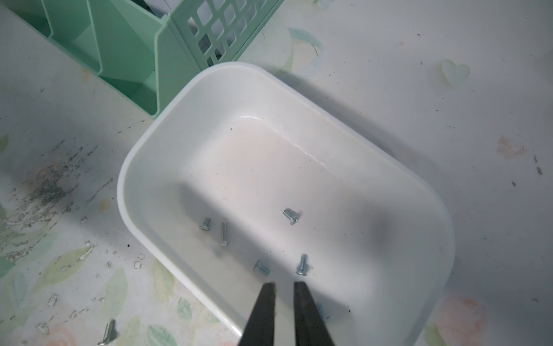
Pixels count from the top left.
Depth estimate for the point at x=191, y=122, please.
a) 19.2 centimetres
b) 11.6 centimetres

a)

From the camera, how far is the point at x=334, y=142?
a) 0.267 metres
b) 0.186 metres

b)

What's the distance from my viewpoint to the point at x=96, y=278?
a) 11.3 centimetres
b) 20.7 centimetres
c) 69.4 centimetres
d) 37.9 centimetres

b)

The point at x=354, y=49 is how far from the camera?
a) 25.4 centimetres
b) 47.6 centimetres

a)

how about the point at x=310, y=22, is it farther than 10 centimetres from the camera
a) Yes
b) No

a)

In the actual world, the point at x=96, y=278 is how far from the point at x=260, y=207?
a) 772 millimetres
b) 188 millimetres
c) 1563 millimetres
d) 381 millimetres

b)

